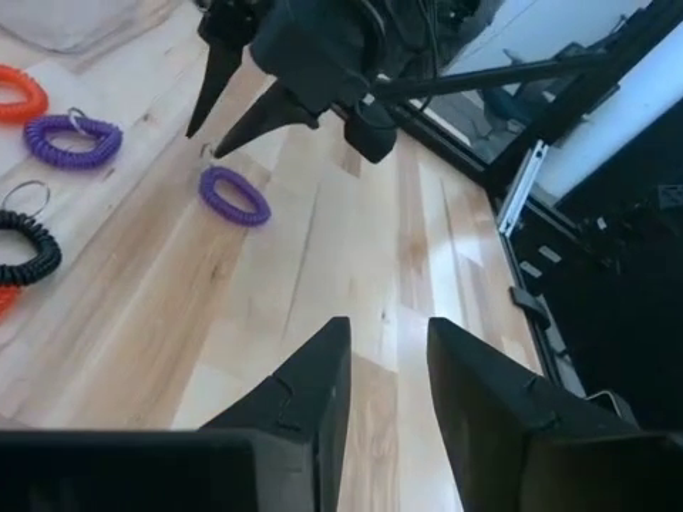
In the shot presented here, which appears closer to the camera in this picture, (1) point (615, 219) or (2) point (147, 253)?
(2) point (147, 253)

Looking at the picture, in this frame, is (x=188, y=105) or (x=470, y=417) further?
(x=188, y=105)

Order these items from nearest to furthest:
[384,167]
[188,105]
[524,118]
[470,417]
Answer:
[470,417]
[188,105]
[384,167]
[524,118]

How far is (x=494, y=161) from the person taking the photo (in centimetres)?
71.2

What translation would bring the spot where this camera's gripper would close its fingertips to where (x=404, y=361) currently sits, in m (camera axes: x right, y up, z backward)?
(0.035, -0.058, -0.230)

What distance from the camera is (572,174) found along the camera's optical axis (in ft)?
10.635

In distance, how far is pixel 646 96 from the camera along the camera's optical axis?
2.914 m

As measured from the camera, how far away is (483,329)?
1.445 ft

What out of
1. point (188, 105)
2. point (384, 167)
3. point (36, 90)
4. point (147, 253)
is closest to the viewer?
point (147, 253)

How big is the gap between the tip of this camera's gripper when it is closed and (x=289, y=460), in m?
0.066

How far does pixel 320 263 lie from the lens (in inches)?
14.07

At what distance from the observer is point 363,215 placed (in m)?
0.448

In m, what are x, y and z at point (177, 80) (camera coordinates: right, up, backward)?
(-0.144, 0.154, -0.406)

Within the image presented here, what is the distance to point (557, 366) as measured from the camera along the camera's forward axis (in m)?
0.480

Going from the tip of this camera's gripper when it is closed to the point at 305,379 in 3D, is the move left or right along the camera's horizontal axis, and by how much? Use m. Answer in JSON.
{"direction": "left", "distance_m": 0.018}

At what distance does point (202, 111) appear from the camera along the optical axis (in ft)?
0.999

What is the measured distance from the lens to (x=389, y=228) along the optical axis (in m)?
0.460

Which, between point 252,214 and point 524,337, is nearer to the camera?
point 252,214

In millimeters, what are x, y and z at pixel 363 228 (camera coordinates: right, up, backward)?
(21, 26, -432)

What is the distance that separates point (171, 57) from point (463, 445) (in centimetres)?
44.4

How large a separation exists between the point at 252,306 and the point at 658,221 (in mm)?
710

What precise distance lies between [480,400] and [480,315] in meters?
0.398

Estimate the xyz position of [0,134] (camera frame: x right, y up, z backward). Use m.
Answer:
(-0.192, 0.069, -0.261)

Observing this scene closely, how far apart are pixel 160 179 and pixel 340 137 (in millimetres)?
267

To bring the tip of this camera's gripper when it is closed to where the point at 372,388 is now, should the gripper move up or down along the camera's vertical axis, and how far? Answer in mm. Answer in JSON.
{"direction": "down", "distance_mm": 68}

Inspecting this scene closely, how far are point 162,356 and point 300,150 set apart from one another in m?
0.278

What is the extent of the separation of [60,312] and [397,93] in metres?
0.544
